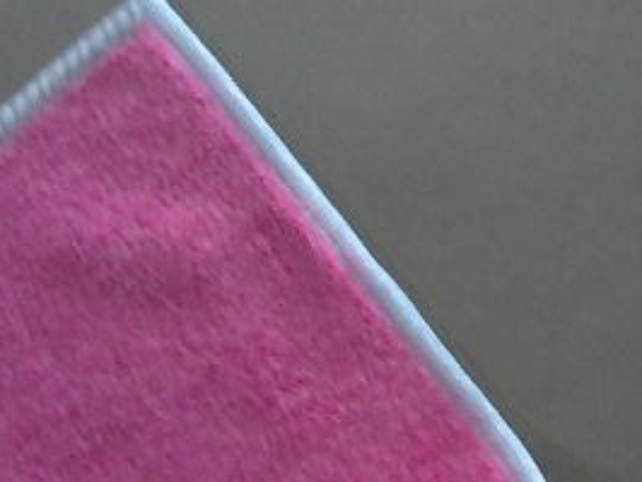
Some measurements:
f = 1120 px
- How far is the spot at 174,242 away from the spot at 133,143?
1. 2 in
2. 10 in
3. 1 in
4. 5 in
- 3. 1 in
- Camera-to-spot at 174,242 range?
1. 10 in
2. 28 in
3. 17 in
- 1. 10 in
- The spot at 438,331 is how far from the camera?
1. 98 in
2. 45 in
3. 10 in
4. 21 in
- 3. 10 in
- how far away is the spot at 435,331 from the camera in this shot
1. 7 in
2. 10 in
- 2. 10 in
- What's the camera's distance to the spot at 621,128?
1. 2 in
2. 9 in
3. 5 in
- 2. 9 in
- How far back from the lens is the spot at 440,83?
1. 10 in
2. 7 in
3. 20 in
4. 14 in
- 1. 10 in
